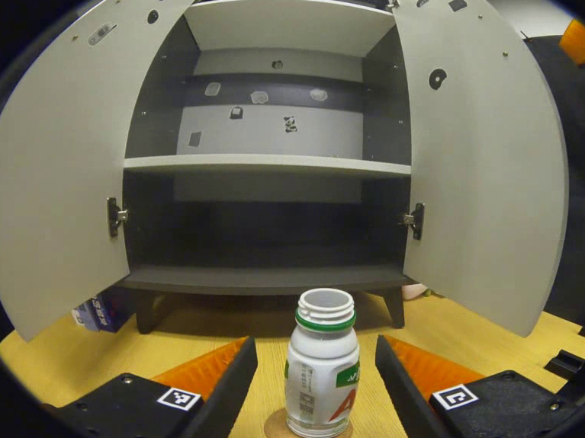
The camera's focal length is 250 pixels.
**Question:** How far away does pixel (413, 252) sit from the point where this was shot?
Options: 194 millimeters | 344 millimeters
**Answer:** 344 millimeters

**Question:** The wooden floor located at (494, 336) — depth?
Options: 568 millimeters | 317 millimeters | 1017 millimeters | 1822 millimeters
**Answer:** 317 millimeters

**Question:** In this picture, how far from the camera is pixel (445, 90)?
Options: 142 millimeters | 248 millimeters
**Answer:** 248 millimeters

